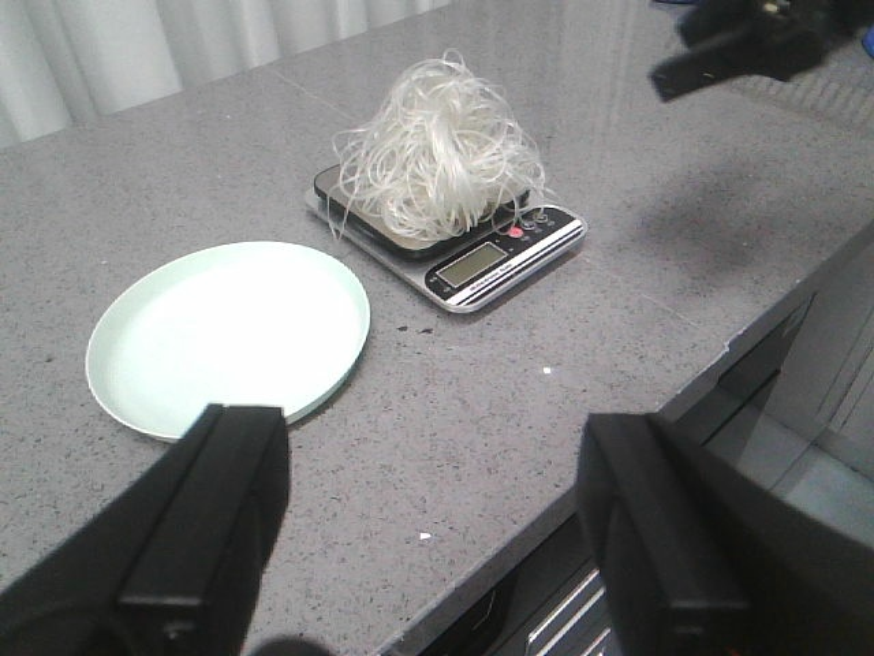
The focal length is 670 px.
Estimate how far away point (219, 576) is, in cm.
7.6
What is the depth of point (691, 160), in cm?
62.3
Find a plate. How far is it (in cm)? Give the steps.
Pixel: (250, 321)
Opposite edges: (87, 359), (369, 316)
Size in the image = √((369 - 87)² + (359 - 316)²) = 285 px
Real size ≈ 18.1 cm
Depth = focal length · real size / size in the image = 670 · 18.1 / 285 = 42.6 cm
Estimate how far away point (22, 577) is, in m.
0.072
